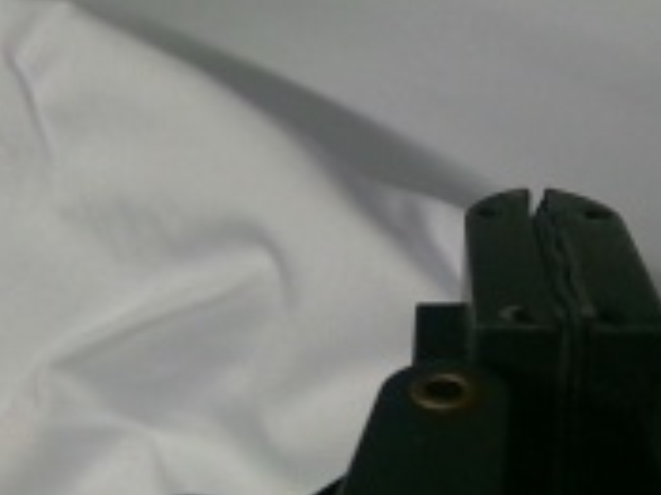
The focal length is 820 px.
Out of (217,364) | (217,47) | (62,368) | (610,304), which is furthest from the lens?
(217,47)

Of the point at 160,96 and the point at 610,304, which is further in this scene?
the point at 160,96

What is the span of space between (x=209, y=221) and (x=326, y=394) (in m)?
0.048

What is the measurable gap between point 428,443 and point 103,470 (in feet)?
0.429

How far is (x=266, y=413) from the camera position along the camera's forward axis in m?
0.150

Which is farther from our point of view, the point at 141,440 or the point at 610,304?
the point at 141,440

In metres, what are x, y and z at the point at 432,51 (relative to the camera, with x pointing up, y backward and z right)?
(0.051, -0.210, 0.027)

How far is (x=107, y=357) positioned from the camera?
0.183 metres

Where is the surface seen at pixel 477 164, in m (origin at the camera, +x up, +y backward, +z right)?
(0.019, -0.184, 0.034)

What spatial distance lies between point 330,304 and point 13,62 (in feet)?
0.341

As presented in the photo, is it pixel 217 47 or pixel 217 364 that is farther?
pixel 217 47

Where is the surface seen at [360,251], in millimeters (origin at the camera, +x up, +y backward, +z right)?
(-1, -137, 6)

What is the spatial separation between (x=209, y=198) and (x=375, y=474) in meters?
0.112

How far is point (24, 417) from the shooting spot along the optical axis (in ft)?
0.628

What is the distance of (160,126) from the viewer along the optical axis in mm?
175

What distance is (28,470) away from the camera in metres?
0.187

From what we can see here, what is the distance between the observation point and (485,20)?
0.680 feet

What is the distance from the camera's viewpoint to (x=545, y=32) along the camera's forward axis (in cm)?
19.6

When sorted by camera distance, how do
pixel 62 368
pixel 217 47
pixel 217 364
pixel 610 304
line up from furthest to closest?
pixel 217 47 > pixel 62 368 > pixel 217 364 > pixel 610 304

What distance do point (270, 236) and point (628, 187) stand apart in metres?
0.073

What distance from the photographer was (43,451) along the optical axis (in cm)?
18.7

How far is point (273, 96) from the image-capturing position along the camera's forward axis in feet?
0.765
